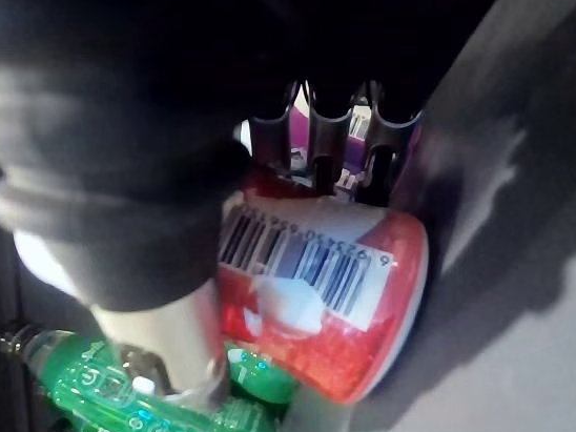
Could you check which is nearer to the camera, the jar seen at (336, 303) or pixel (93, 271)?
pixel (93, 271)

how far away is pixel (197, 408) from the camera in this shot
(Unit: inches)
3.6 inches

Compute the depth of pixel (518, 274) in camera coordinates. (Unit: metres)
0.065 metres

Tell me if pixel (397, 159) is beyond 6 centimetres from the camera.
yes

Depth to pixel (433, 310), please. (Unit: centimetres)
9.3 centimetres

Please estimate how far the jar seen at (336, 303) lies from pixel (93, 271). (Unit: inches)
2.4 inches

